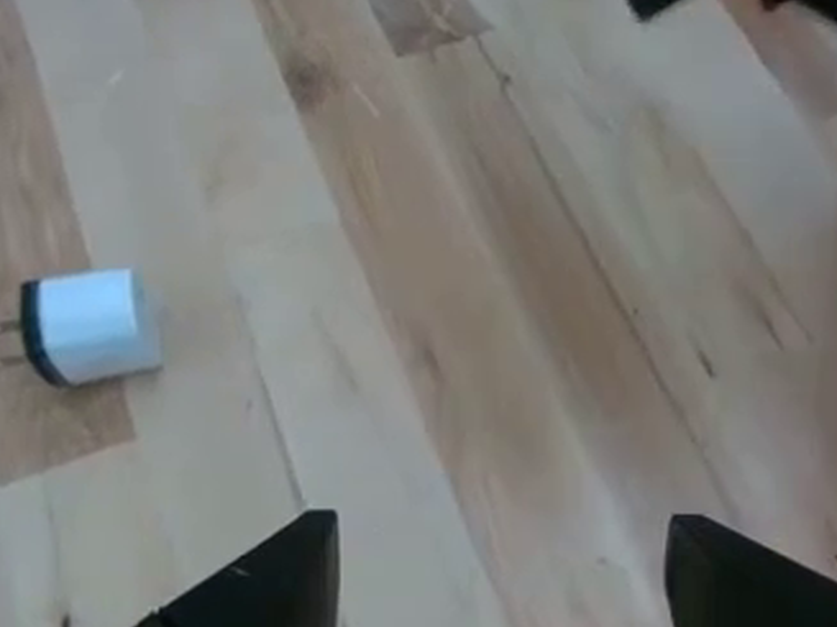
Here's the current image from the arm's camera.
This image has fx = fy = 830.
From the fingertips, the distance to the white charger block located at (93,339) comes to 183 millimetres.
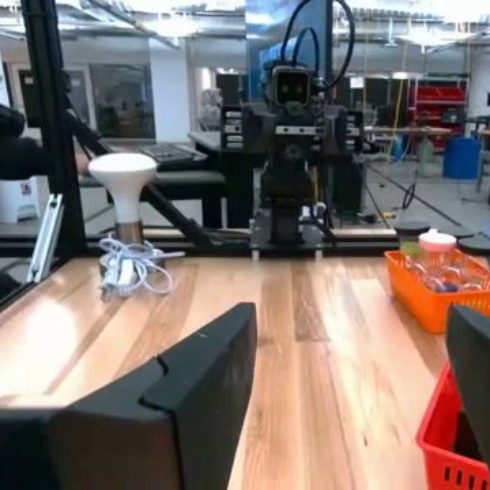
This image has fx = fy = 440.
From the fingertips, the distance to the red basket located at (451,470) comes to 205 millimetres.
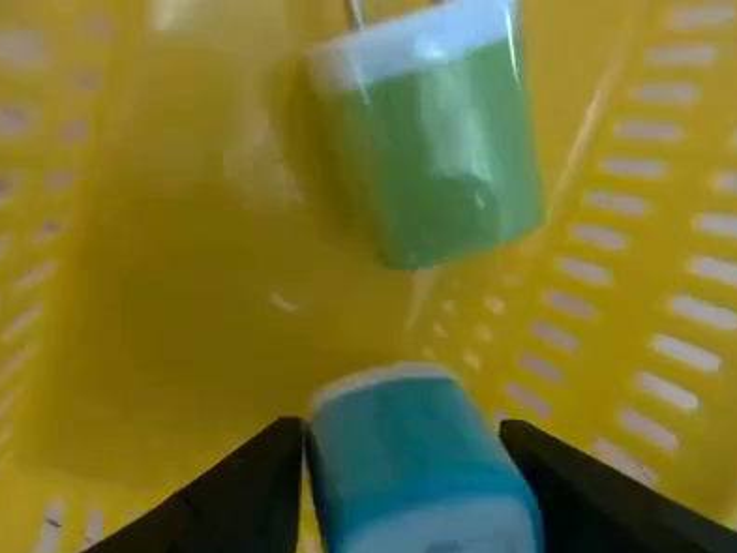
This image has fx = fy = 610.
From the fingertips, the distance to the yellow basket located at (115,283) comes to 58 millimetres.
